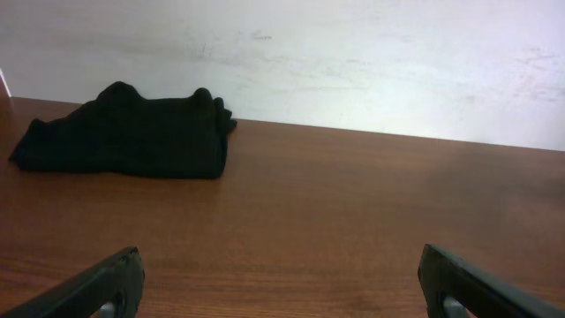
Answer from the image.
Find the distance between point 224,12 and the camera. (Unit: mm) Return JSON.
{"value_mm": 527}

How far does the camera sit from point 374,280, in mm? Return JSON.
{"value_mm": 301}

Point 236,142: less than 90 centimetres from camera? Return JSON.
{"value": true}

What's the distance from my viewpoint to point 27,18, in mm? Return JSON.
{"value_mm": 535}

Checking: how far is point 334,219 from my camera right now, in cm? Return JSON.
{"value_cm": 37.7}

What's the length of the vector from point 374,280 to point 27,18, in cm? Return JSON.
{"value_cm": 73.7}

